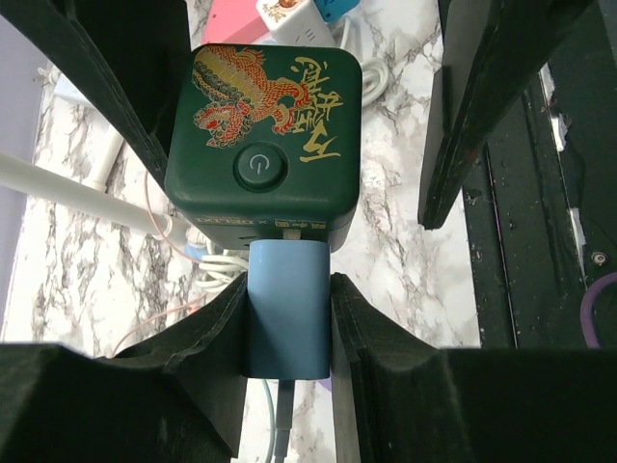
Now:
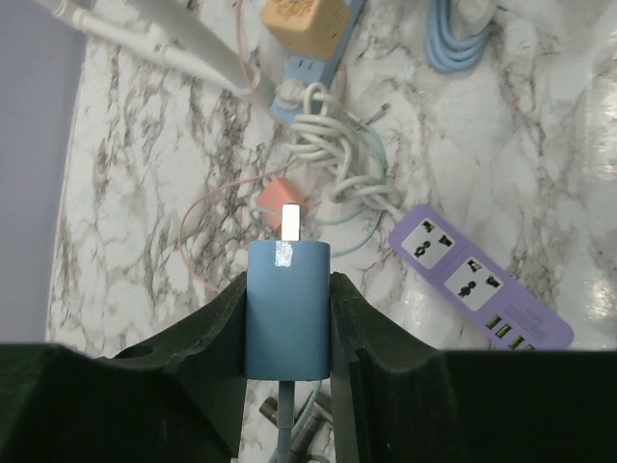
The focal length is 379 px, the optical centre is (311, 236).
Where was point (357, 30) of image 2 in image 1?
hidden
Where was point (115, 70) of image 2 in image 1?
[52, 220]
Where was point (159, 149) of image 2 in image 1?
[94, 289]
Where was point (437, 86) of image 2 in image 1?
hidden
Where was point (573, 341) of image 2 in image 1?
hidden
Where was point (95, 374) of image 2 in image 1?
on the gripper
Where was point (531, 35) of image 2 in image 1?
[380, 172]
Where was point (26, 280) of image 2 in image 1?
out of view
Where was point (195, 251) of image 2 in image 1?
hidden
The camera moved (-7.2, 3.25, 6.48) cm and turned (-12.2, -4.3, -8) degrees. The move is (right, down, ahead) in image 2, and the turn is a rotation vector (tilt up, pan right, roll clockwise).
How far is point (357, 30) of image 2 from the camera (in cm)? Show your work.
Match in image 1: hidden, so can't triangulate
Depth: about 40.3 cm
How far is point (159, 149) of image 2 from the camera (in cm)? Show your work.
Match in image 1: (94, 289)
Lens distortion: small
With the camera's turn undone = (94, 289) rotated by (12.2, 4.3, 8) degrees = (131, 180)
Shift in y = 180 - 149 = 31 px
Pixels from centre = 180 - 236 = -56 px
Depth = (focal length * move down - pixels from centre * move ahead) / shift = (379 * 3.25 - (-56) * 6.48) / 31 = (1231.75 - (-362.88)) / 31 = 1594.63 / 31 = 51.4 cm
